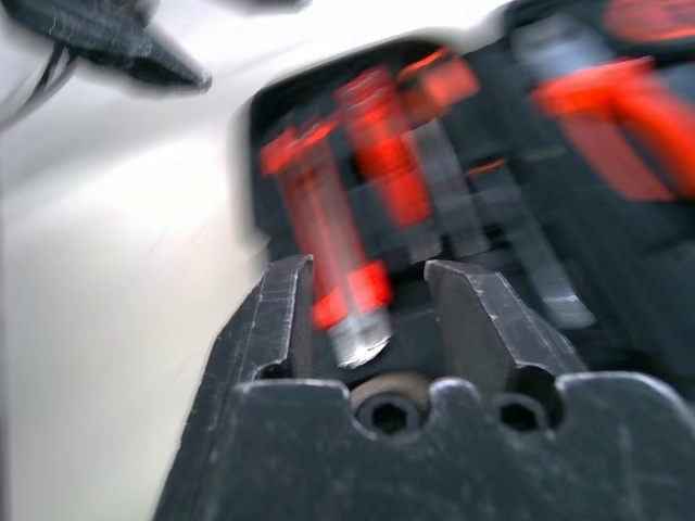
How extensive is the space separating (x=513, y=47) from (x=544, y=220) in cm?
10.9

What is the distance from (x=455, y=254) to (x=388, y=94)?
0.10m

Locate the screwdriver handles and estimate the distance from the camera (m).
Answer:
(337, 249), 0.204 m

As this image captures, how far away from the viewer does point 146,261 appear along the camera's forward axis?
241 mm

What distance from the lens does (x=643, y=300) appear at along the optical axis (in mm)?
160

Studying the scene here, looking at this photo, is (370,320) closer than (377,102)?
Yes

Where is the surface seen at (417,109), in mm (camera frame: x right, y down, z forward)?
(41, -82, 231)

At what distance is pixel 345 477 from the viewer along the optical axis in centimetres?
4.8

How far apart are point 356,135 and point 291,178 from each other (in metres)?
0.04

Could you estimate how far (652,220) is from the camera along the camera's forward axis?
0.572ft

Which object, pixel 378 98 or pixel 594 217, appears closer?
pixel 594 217

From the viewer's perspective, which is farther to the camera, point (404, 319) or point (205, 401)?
point (404, 319)

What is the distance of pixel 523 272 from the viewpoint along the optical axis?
0.18 meters

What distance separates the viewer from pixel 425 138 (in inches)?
8.72

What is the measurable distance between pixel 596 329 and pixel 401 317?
7.6cm

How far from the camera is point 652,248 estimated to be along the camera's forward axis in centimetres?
16.9

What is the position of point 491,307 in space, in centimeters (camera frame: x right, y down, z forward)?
(2.6, 0.8, 7.5)

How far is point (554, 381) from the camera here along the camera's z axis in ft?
0.21
